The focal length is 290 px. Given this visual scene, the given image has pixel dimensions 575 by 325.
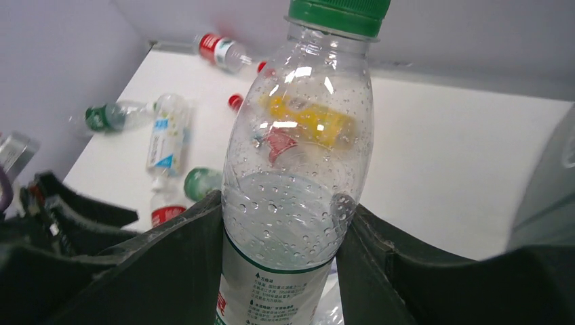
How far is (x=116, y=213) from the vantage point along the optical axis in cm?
39.0

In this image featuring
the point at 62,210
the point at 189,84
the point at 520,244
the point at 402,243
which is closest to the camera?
the point at 402,243

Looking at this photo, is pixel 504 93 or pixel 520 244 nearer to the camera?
pixel 520 244

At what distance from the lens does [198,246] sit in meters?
0.095

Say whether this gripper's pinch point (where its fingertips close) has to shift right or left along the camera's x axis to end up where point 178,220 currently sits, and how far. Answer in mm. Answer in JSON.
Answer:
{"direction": "left", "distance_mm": 35}

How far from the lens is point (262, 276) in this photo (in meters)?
0.106

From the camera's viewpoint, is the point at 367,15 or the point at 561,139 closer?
the point at 367,15

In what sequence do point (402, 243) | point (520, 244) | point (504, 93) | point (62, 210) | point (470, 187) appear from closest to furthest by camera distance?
point (402, 243) → point (62, 210) → point (520, 244) → point (470, 187) → point (504, 93)

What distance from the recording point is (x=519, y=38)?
44.3 cm

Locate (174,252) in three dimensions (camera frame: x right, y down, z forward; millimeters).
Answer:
(-29, 24, 77)

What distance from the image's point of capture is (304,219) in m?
0.100

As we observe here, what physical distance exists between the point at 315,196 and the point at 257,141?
0.028 meters

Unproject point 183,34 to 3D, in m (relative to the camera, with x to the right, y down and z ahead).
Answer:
(-0.259, -0.324, 0.740)

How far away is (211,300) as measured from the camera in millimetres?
112

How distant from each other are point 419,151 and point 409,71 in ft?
0.569

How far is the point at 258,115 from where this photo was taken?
4.01 inches

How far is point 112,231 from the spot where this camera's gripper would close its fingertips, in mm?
233

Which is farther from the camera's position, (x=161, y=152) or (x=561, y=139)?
(x=161, y=152)

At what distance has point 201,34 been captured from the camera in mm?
715

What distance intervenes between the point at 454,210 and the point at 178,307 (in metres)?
0.459

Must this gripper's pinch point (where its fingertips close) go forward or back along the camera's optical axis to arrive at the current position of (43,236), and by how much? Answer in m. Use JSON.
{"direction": "forward", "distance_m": 0.113}

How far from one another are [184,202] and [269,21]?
400mm

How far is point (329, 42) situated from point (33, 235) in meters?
0.313

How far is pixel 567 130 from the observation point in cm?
36.6

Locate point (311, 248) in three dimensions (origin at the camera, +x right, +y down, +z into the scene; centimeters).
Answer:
(0.9, 3.1, 10.3)

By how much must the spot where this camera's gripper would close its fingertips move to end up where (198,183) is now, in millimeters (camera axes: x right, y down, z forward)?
(-146, 21, 352)

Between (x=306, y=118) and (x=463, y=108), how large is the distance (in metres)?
0.512
